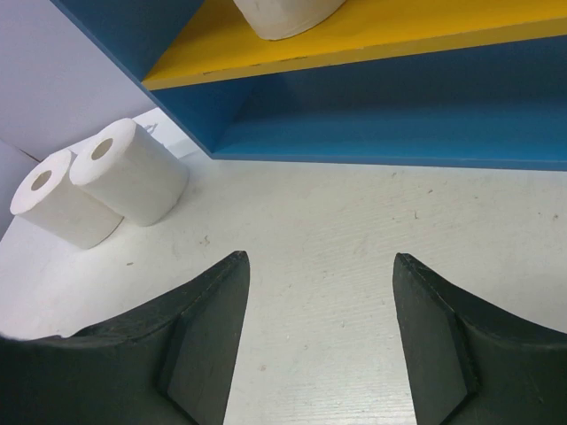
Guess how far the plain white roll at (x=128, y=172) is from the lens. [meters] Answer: Around 0.472 meters.
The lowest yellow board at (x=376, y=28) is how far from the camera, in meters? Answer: Around 0.288 meters.
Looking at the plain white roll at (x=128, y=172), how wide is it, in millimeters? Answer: Around 136 millimeters.
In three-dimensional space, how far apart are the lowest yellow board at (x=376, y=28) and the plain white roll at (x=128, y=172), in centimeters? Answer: Around 34.9 centimeters.
